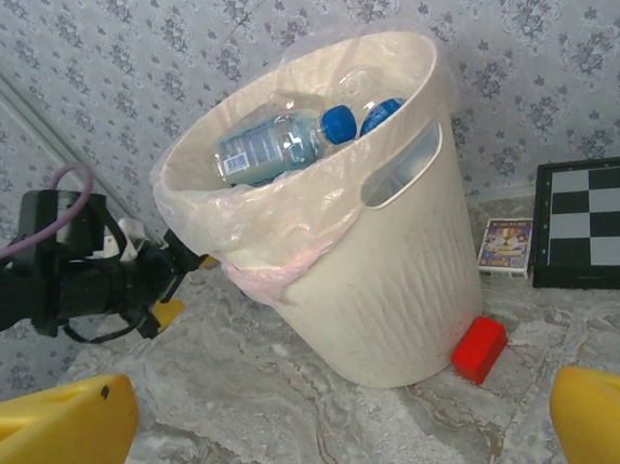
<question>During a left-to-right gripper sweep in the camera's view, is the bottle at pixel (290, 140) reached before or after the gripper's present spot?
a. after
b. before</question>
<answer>b.</answer>
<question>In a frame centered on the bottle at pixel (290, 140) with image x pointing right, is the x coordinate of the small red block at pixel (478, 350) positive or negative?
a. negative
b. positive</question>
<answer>b.</answer>
